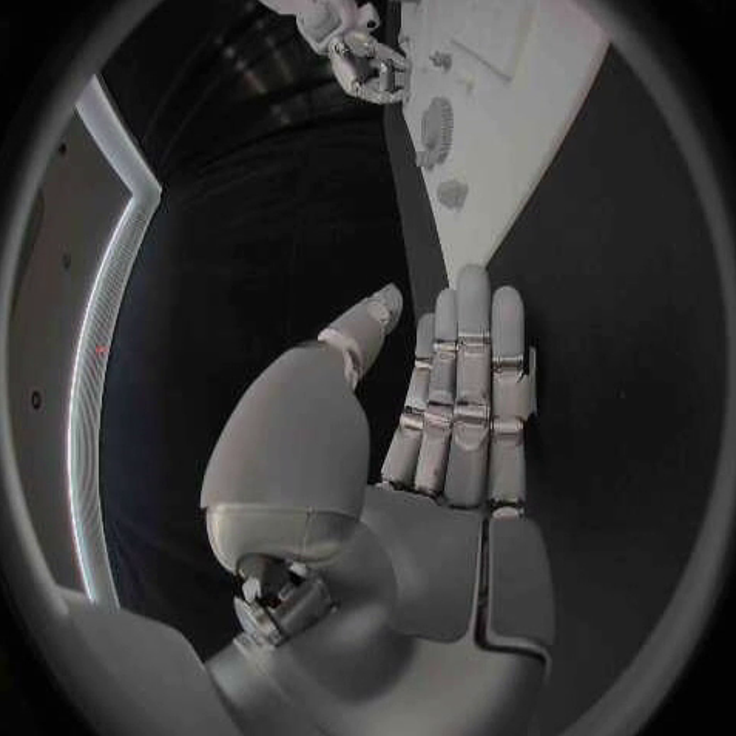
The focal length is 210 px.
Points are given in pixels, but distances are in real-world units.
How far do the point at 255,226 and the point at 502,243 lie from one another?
122.9 centimetres

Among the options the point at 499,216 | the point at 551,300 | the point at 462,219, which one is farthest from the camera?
the point at 462,219

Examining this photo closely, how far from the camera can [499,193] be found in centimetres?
11.1

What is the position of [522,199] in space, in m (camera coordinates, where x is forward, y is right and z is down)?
(0.090, 0.093, -0.081)

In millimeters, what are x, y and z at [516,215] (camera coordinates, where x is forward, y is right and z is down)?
(100, 94, -78)

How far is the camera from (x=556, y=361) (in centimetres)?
9.0

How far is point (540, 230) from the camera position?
3.38 inches

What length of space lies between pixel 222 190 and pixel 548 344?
186.2 centimetres

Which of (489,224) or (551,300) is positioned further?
(489,224)

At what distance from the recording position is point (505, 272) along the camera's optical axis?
0.13 metres

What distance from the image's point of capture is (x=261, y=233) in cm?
93.5

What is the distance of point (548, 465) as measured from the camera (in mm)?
96

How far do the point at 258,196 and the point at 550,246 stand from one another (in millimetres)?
1477

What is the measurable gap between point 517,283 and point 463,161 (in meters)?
0.11

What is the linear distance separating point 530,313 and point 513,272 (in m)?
0.03

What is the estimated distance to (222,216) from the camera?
101.7 centimetres

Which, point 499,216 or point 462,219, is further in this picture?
point 462,219

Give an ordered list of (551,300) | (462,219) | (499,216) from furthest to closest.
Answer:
(462,219)
(499,216)
(551,300)

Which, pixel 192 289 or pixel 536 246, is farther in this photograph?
pixel 192 289

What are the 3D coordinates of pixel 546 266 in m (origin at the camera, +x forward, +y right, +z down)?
(0.087, 0.101, -0.046)

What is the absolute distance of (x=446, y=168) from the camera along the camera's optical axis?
7.00 inches

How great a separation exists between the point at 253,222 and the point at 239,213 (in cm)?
17.8

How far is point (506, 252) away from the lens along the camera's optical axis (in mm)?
120
